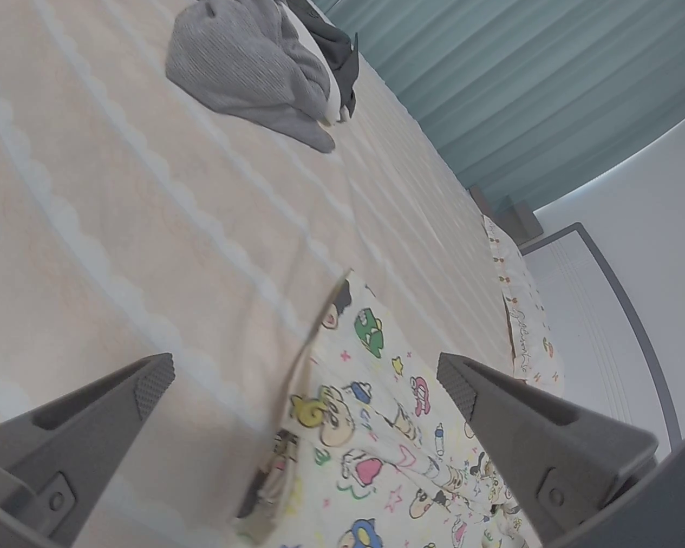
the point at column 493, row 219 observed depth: 154 cm.
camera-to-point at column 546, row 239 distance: 138 cm.
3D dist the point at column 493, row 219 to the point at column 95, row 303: 177 cm.
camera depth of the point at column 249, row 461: 15 cm.
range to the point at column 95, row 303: 11 cm.
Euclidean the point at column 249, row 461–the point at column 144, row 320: 10 cm.
